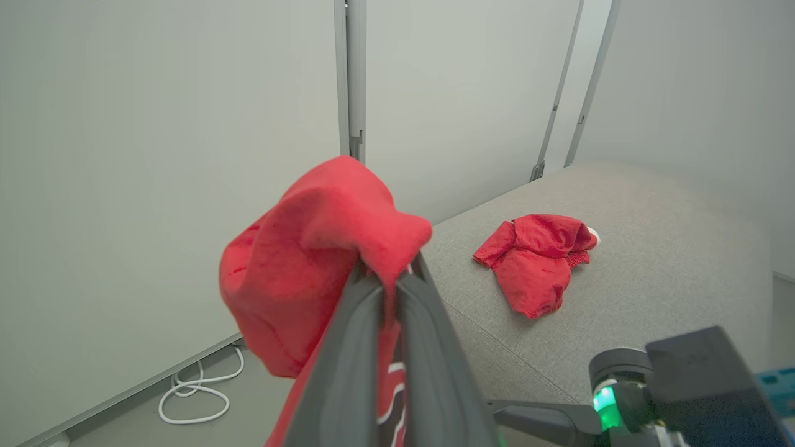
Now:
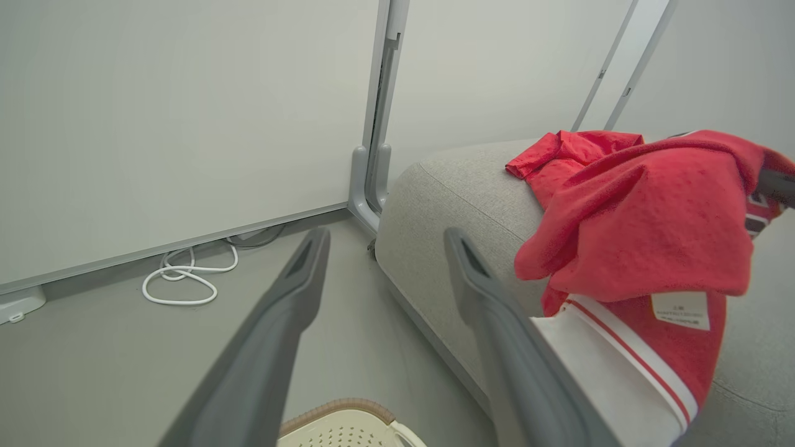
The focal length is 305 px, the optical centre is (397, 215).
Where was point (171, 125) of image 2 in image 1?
[166, 263]
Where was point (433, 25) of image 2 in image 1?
[390, 115]
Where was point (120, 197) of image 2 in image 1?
[128, 336]
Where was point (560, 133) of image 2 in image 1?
[514, 223]
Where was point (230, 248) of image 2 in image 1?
[234, 350]
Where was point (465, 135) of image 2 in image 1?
[439, 192]
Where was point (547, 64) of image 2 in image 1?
[502, 113]
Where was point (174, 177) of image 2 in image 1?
[174, 306]
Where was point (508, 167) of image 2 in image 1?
[475, 258]
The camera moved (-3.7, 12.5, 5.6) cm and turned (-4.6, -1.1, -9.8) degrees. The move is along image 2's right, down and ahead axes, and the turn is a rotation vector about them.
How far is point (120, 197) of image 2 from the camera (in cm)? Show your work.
In image 1: (128, 336)
Lens distortion: too large to triangulate
Depth ~ 50.8 cm
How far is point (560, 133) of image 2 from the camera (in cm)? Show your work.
In image 1: (514, 223)
Lens distortion: small
Corrected for the turn = (514, 223) rotated by (4.6, 1.1, 9.8) degrees = (520, 219)
Shift in y = 219 - 133 = 86 px
Pixels from centre = 219 - 215 = 4 px
Depth = (focal length * move down - pixels from centre * move ahead) / shift = (305 * 12.5 - 4 * 5.6) / 86 = (3812.5 - 22.4) / 86 = 3790.1 / 86 = 44.1 cm
